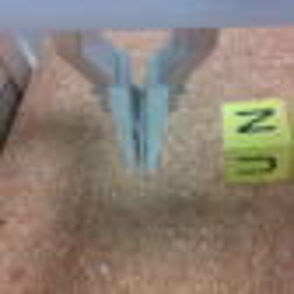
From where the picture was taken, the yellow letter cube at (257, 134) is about 7.9 inches away.
